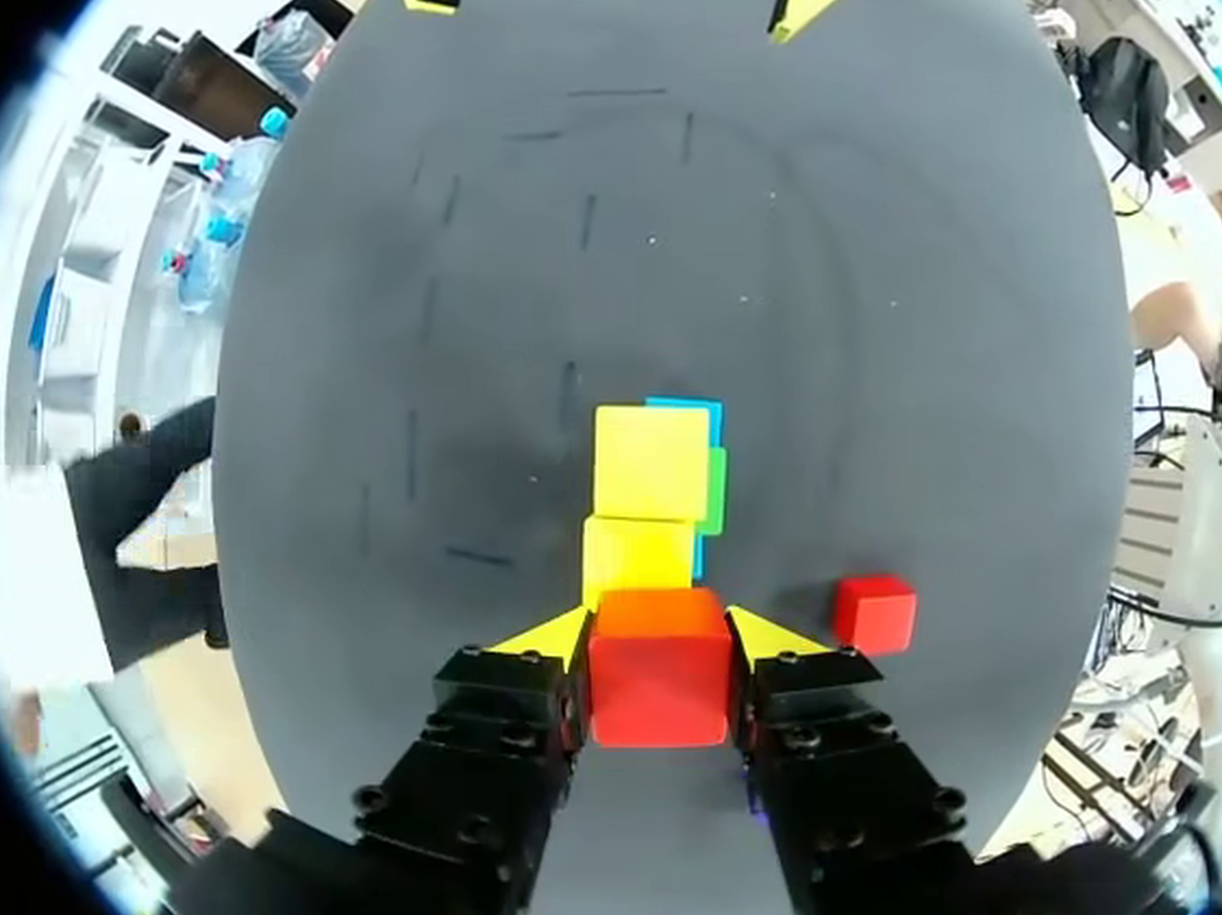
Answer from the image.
Along the camera's viewing axis, the small red plastic cube at column 877, row 605 is 17.7 cm out.
The estimated width of the yellow cube at column 649, row 450 is 3.1 cm.
